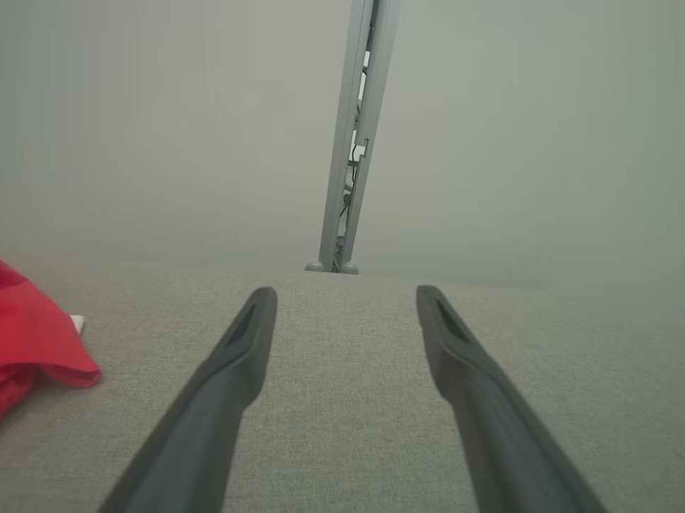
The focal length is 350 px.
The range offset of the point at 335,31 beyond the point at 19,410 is 35 cm.
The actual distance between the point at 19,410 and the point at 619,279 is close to 107 cm.
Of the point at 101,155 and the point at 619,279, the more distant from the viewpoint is the point at 619,279.
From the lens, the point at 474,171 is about 69 cm away.
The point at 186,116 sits 60 cm from the camera.
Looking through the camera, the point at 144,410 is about 22 cm away.
